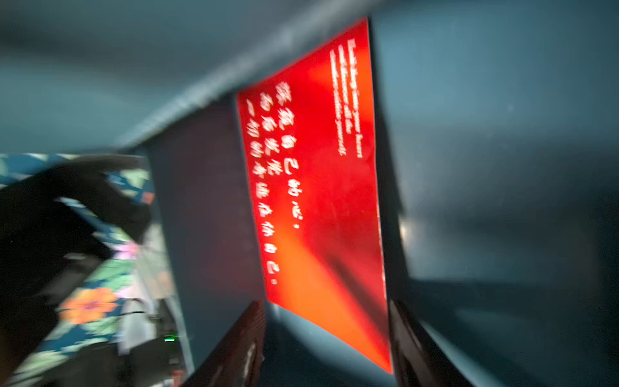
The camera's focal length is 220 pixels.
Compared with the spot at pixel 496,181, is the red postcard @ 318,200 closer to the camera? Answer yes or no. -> No
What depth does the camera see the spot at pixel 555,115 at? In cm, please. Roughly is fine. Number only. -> 6
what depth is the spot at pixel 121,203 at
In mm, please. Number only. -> 149
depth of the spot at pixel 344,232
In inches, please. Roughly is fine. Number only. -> 4
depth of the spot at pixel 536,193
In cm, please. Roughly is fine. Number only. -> 7
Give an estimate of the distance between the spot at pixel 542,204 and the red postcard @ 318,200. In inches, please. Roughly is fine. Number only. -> 3
